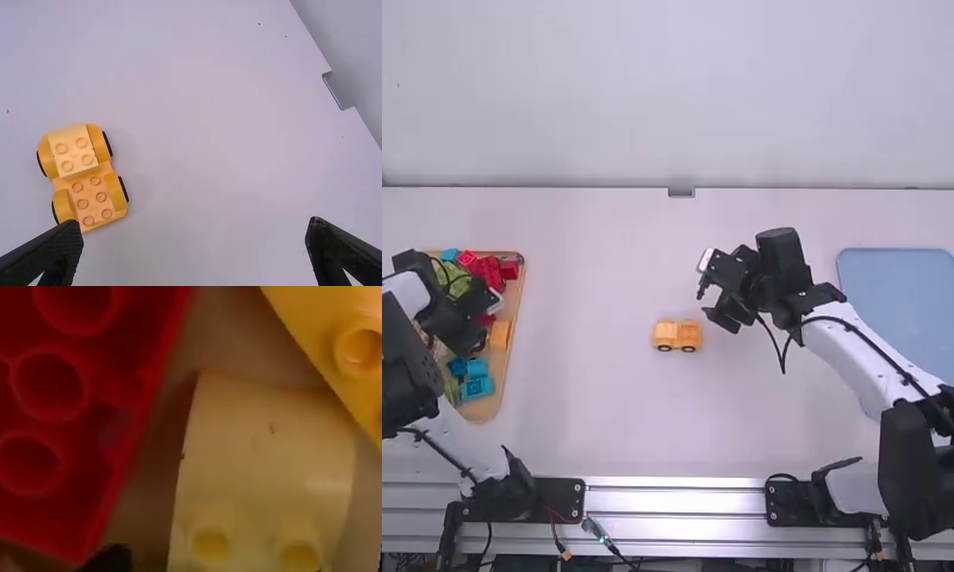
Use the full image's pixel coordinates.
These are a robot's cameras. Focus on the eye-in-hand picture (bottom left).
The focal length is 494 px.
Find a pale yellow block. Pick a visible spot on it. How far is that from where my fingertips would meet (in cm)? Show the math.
Where the fingertips would meet: at (258, 568), depth: about 9.5 cm
Pale yellow block: at (264, 442), depth: about 9.1 cm
Forward = object depth - fingertip depth = 9.1 - 9.5 = -0.4 cm
Right of the fingertips: about 0.1 cm
Down from the fingertips: about -2.5 cm
Distance = sqrt(forward^2 + right^2 + down^2) = sqrt((-0.4)^2 + 0.1^2 + (-2.5)^2) = 2.5 cm
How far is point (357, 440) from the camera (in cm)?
10.8
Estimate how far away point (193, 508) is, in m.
0.093
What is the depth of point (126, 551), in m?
0.090
